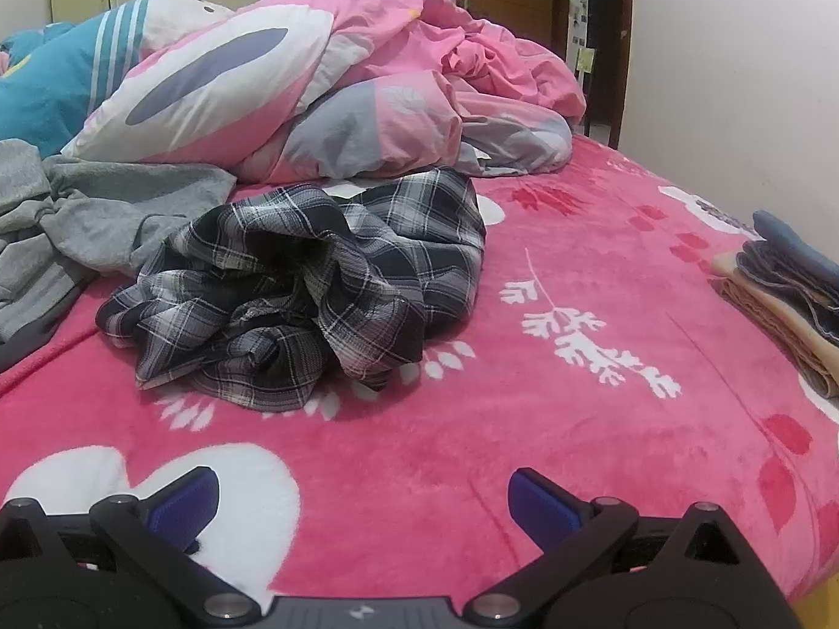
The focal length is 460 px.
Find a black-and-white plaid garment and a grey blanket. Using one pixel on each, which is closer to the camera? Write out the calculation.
Black-and-white plaid garment: pixel (280, 284), depth ≈ 26.0 cm
Grey blanket: pixel (33, 226), depth ≈ 37.3 cm
Comparison: 26.0 < 37.3
Answer: black-and-white plaid garment
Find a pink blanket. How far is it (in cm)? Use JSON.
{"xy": [599, 367], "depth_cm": 28.3}
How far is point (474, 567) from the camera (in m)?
0.184
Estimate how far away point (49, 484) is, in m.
0.222
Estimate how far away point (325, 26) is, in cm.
51.4
